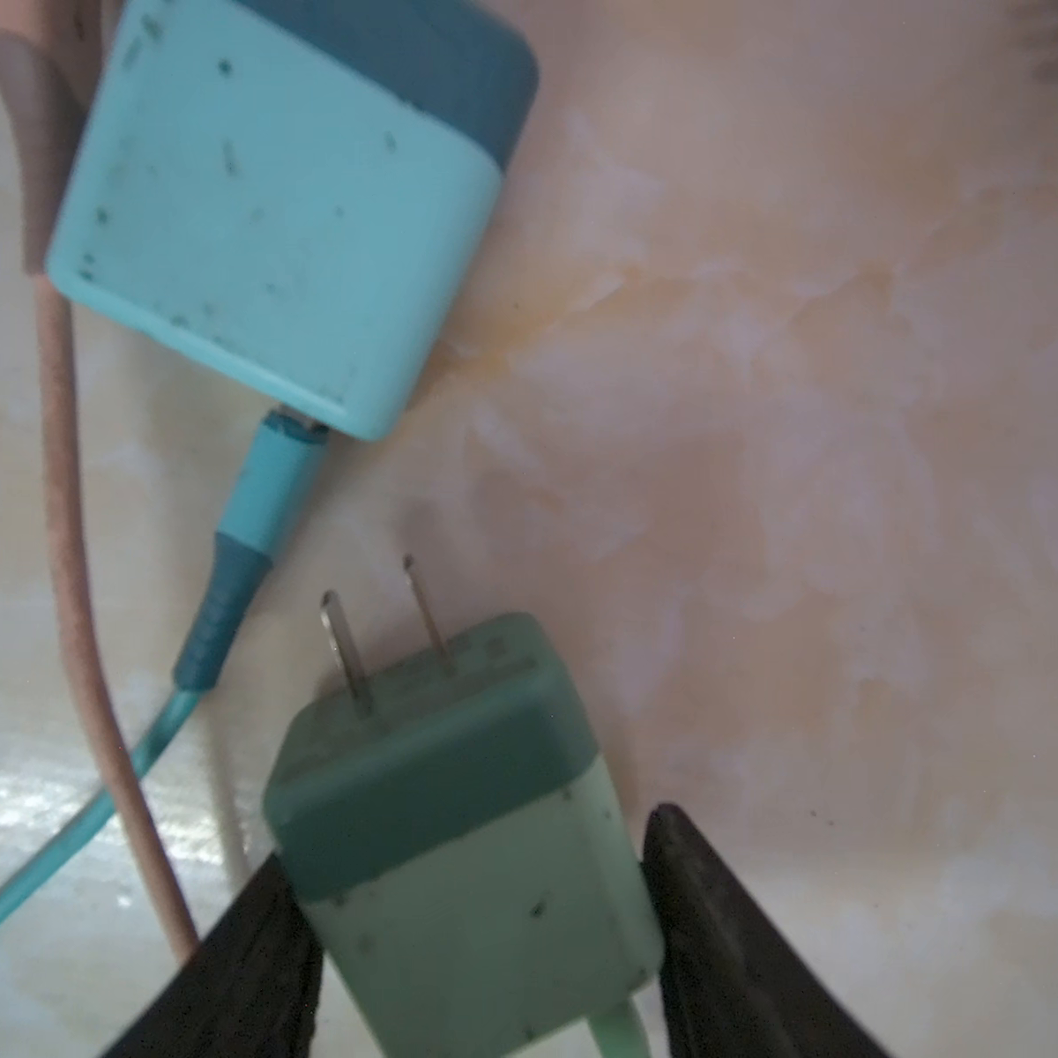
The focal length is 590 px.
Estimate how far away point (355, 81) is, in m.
0.061
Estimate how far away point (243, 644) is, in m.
0.092
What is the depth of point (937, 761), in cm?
11.0
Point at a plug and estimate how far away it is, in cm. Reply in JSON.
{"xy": [443, 809], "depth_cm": 7.4}
